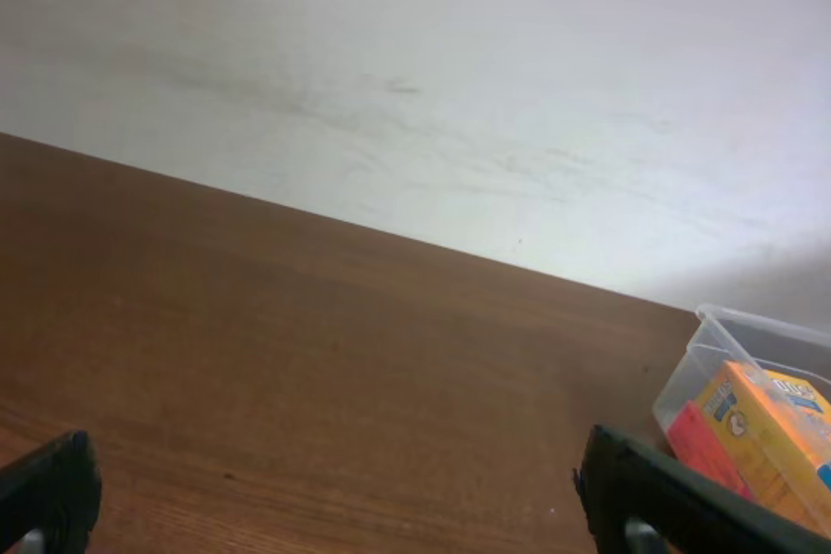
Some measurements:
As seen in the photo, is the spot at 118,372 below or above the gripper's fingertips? In the photo, the spot at 118,372 is above the gripper's fingertips.
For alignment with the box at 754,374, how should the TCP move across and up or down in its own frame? Move the gripper 27.1 cm to the right and 12.9 cm down.
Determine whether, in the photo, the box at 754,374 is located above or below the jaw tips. In the photo, the box at 754,374 is above the jaw tips.
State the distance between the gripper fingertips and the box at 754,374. It measures 35.9 cm.
